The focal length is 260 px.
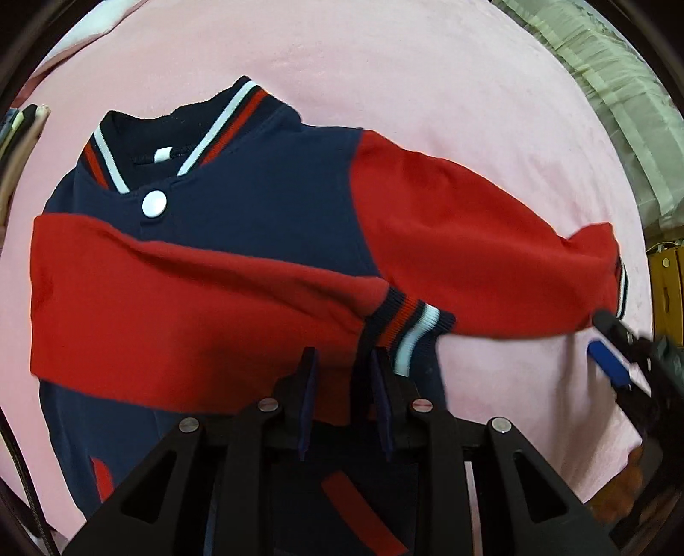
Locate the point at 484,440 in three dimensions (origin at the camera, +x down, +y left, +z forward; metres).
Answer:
(0.046, -0.044, 0.062)

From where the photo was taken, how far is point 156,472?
4.5 centimetres

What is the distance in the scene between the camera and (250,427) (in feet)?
0.210

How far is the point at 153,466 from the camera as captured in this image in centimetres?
4.6

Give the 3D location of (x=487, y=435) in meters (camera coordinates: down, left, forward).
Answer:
(0.044, -0.045, 0.063)

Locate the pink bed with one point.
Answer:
[384,64]

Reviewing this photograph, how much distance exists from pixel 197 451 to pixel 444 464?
66mm

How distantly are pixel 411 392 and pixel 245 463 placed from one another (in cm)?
5.7

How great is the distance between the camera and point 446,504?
0.129 ft

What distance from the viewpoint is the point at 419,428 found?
6.9 cm

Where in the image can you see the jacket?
[256, 239]

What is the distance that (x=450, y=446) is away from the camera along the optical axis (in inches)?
2.20

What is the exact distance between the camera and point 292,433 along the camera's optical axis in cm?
6.7

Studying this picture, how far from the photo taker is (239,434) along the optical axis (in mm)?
61
